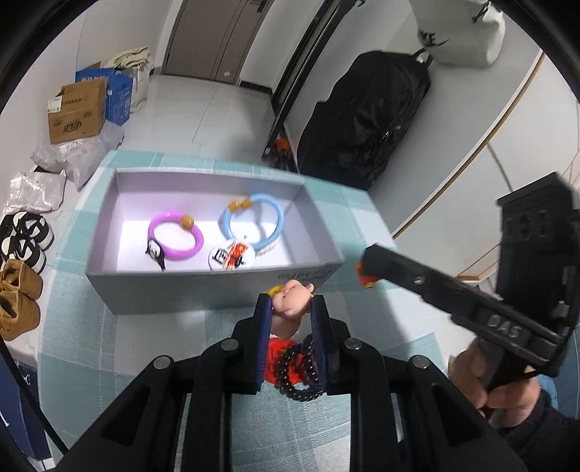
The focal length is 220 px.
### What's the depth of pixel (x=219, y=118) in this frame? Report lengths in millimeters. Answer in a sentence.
Pixel (x=219, y=118) sits 1234 mm from the camera.

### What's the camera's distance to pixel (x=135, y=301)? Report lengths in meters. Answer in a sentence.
In camera coordinates, pixel (x=135, y=301) has a depth of 0.120 m.

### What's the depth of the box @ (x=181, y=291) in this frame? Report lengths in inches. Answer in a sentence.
The box @ (x=181, y=291) sits 5.0 in from the camera.

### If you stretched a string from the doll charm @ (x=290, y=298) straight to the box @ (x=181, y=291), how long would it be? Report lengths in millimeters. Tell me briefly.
Straight-line distance, the doll charm @ (x=290, y=298) to the box @ (x=181, y=291): 69 mm.

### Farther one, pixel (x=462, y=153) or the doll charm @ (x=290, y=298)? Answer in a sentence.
Given pixel (x=462, y=153) and the doll charm @ (x=290, y=298), the farther one from the lens is pixel (x=462, y=153).

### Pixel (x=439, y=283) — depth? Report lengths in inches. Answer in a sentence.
Pixel (x=439, y=283) lies at roughly 3.9 in from the camera.

